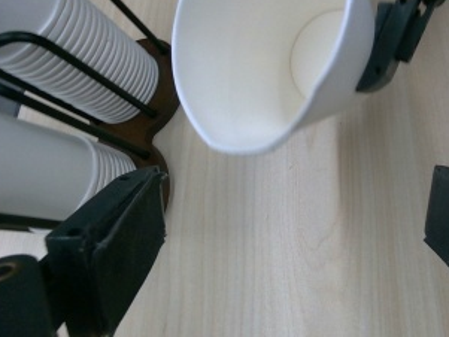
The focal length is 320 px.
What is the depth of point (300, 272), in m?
0.208
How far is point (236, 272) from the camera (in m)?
0.221
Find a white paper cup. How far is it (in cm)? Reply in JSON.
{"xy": [267, 61], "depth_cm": 16.0}
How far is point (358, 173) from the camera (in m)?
0.215
